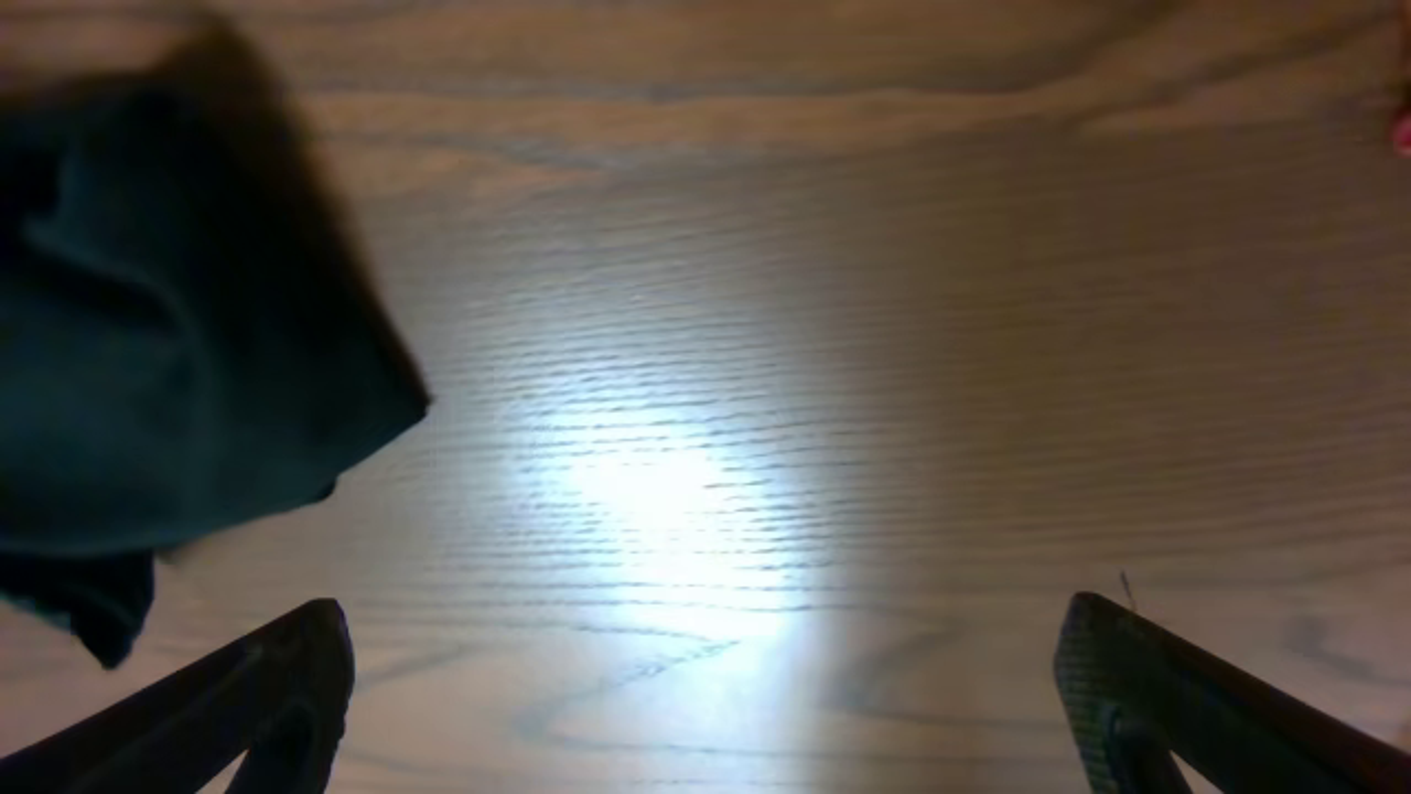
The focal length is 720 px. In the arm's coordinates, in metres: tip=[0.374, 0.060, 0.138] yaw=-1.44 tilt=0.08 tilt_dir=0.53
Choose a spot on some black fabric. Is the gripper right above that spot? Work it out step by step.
Black fabric: at (208, 382)
Where the gripper would land: (715, 338)
Offset right in the picture ≈ -0.139 m
Offset up in the picture ≈ -0.001 m
Picture right, in the arm's axes = (cos(yaw), sin(yaw)) = (cos(-1.44), sin(-1.44)) = (0.130, -0.991)
Picture up, in the arm's axes = (-sin(yaw), cos(yaw)) = (0.991, 0.130)
Move = offset right × picture right + offset up × picture up = -0.139 × (0.130, -0.991) + (-0.001) × (0.991, 0.130) = (-0.019, 0.138) m
Goal = tip + move = (0.374, 0.060) + (-0.019, 0.138) = (0.355, 0.198) m
Distance to move = √((-0.019)² + 0.138²) = 0.139 m
Lined up (within 0.02 m)? 0.139 ≥ 0.02, so no
